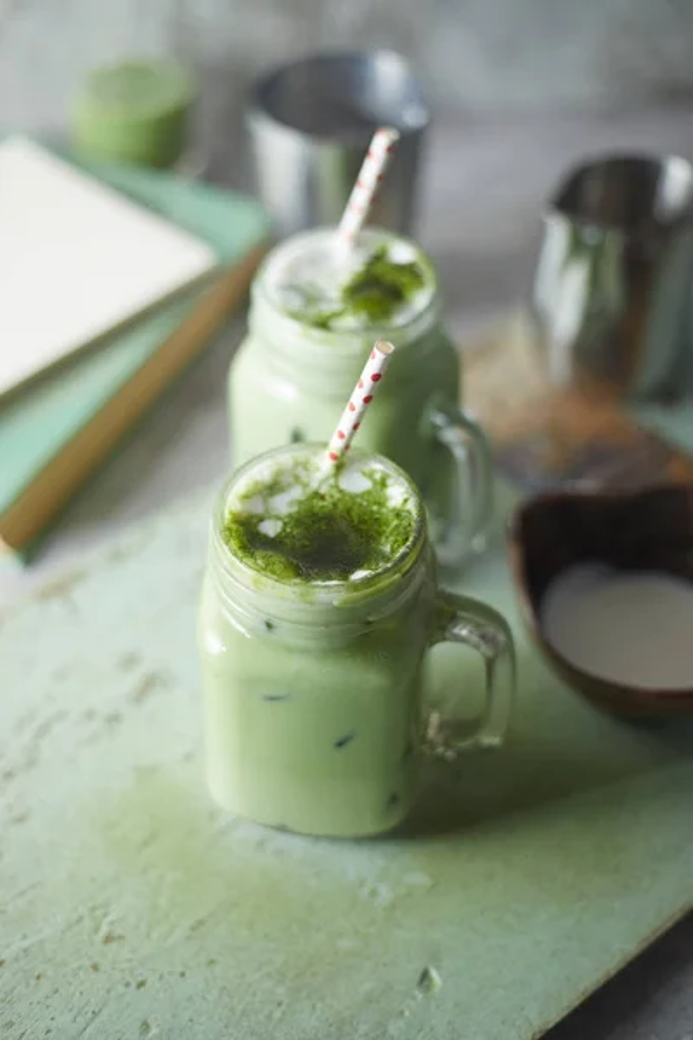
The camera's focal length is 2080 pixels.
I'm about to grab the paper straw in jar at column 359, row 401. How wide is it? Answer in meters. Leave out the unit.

0.006

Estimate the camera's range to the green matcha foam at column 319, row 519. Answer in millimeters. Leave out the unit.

717

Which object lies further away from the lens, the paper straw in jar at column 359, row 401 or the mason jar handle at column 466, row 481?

mason jar handle

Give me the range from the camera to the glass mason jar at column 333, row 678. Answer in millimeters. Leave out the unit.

705

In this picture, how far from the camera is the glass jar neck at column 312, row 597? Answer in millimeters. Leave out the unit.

685

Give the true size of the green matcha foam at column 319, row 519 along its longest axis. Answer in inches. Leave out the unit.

2.6

